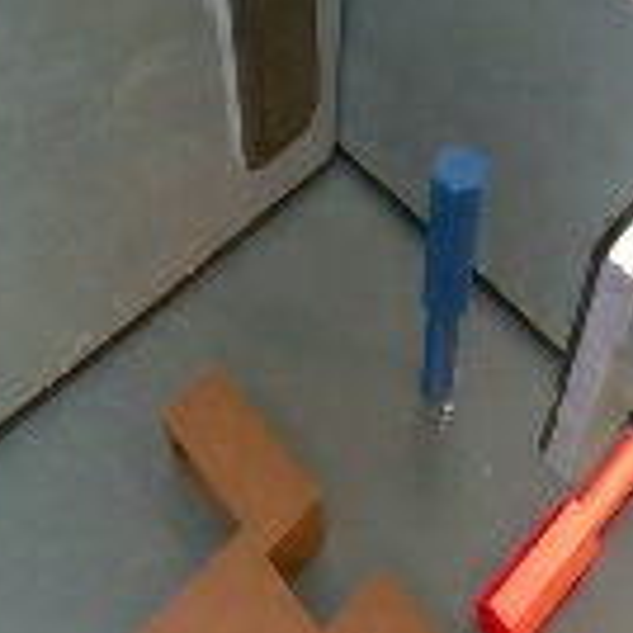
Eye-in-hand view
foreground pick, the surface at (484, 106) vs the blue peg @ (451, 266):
blue peg @ (451, 266)
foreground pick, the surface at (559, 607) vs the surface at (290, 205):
surface at (559, 607)
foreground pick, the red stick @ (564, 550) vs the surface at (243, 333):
red stick @ (564, 550)
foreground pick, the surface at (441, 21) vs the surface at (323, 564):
surface at (323, 564)
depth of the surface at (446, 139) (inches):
16.1
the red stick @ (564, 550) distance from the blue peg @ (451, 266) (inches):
3.9
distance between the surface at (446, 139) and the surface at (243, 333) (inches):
5.4
